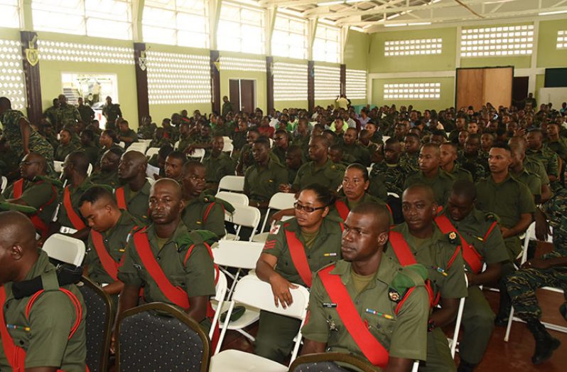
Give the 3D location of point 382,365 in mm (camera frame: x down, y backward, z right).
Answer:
(836, -2301, 461)

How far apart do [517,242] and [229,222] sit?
114 inches

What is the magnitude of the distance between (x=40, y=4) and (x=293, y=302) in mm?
11591

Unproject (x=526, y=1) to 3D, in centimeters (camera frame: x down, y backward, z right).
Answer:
(-848, -2272, 1114)

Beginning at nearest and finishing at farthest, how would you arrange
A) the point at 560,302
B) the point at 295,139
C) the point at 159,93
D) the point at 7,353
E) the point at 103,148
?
the point at 7,353, the point at 560,302, the point at 103,148, the point at 295,139, the point at 159,93

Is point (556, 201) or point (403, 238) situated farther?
point (556, 201)

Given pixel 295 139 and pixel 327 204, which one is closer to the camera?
pixel 327 204

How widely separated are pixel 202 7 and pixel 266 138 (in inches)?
444

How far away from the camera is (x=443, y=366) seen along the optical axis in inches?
102

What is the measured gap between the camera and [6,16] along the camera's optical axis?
36.0 feet

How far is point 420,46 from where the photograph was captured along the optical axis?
26312mm

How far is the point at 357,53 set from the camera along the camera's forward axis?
1060 inches

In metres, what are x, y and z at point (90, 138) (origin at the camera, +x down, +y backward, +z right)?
(-0.75, -7.84, -3.06)

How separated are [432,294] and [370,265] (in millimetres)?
561

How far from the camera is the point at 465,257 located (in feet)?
11.6

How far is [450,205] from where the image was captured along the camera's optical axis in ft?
12.4

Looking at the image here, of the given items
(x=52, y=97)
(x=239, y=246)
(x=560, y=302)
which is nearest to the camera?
(x=239, y=246)

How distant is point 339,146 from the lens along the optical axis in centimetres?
624

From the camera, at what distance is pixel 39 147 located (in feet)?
24.1

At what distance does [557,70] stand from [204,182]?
23.3 meters

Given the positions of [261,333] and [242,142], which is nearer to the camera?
[261,333]

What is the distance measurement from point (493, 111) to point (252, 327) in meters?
14.3

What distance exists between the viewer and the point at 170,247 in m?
2.98
